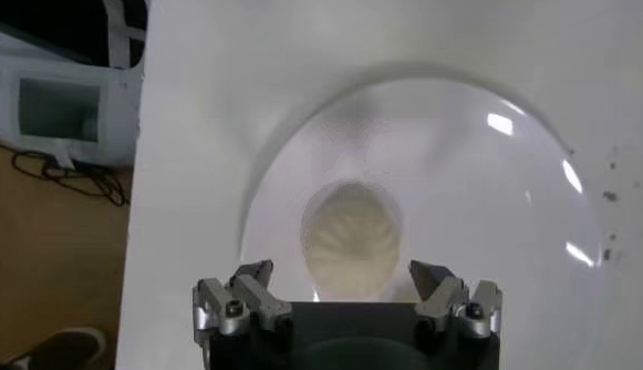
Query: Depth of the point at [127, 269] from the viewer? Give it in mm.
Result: 309 millimeters
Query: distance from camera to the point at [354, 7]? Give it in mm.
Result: 327 millimeters
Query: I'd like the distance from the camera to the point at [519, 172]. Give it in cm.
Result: 32.4 centimeters
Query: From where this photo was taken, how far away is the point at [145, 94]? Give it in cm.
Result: 31.6 centimeters
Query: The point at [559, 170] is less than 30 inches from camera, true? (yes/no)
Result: Yes
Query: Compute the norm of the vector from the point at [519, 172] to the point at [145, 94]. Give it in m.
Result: 0.340 meters
